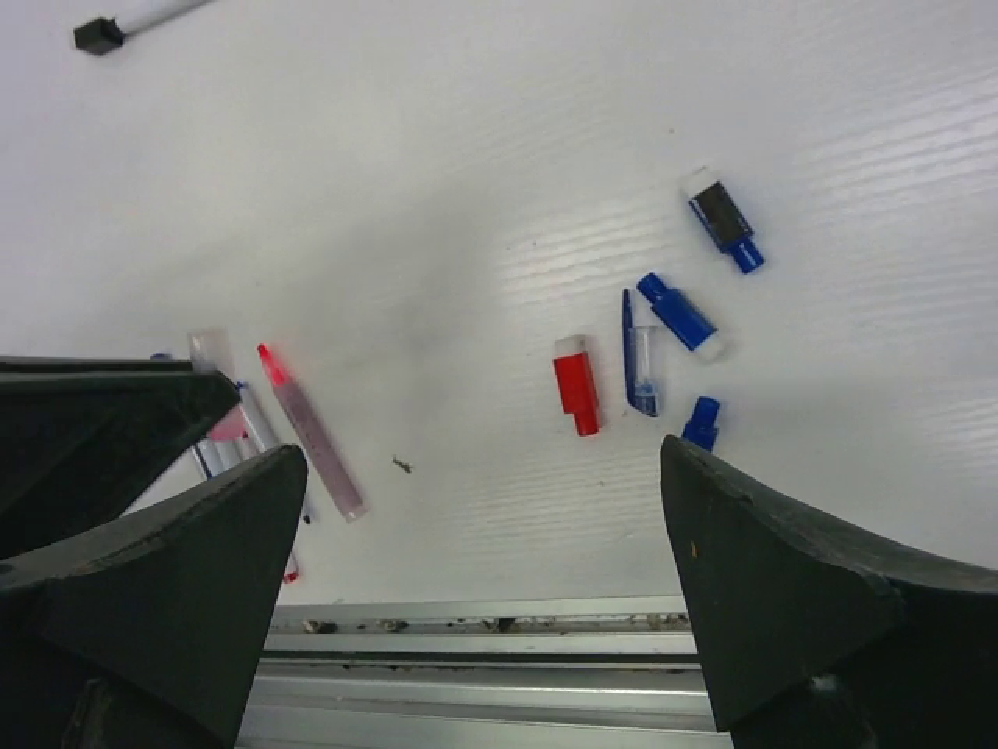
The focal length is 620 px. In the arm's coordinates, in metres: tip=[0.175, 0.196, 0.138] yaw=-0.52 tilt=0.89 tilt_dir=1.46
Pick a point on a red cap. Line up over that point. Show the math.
Red cap: at (573, 373)
Going straight down, the gripper lands at: (616, 404)
Offset right in the picture ~ -0.013 m
Offset up in the picture ~ 0.013 m
Picture right, in the arm's axes = (cos(yaw), sin(yaw)) = (cos(-0.52), sin(-0.52)) = (0.868, -0.497)
Picture up, in the arm's axes = (-sin(yaw), cos(yaw)) = (0.497, 0.868)
Move = offset right * picture right + offset up * picture up = -0.013 * (0.868, -0.497) + 0.013 * (0.497, 0.868) = (-0.005, 0.018) m
Goal = tip + move = (0.175, 0.196) + (-0.005, 0.018) = (0.170, 0.214) m
Length of the move = sqrt((-0.005)**2 + 0.018**2) = 0.019 m
Lined up already (within 0.02 m)? 0.019 < 0.02, so yes
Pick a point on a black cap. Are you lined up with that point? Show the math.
Black cap: at (99, 38)
Going straight down, the gripper lands at: (616, 404)
Offset right in the picture ~ -0.282 m
Offset up in the picture ~ 0.195 m
Picture right, in the arm's axes = (cos(yaw), sin(yaw)) = (cos(-0.52), sin(-0.52)) = (0.868, -0.497)
Picture up, in the arm's axes = (-sin(yaw), cos(yaw)) = (0.497, 0.868)
Move = offset right * picture right + offset up * picture up = -0.282 * (0.868, -0.497) + 0.195 * (0.497, 0.868) = (-0.148, 0.309) m
Goal = tip + move = (0.175, 0.196) + (-0.148, 0.309) = (0.027, 0.505) m
Length of the move = sqrt((-0.148)**2 + 0.309**2) = 0.343 m
Lined up (within 0.02 m)? 0.343 >= 0.02, so no
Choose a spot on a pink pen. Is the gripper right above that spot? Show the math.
Pink pen: at (309, 429)
Going straight down, the gripper lands at: (616, 404)
Offset right in the picture ~ -0.164 m
Offset up in the picture ~ -0.019 m
Picture right, in the arm's axes = (cos(yaw), sin(yaw)) = (cos(-0.52), sin(-0.52)) = (0.868, -0.497)
Picture up, in the arm's axes = (-sin(yaw), cos(yaw)) = (0.497, 0.868)
Move = offset right * picture right + offset up * picture up = -0.164 * (0.868, -0.497) + (-0.019) * (0.497, 0.868) = (-0.152, 0.065) m
Goal = tip + move = (0.175, 0.196) + (-0.152, 0.065) = (0.023, 0.261) m
Length of the move = sqrt((-0.152)**2 + 0.065**2) = 0.165 m
Lined up (within 0.02 m)? 0.165 >= 0.02, so no
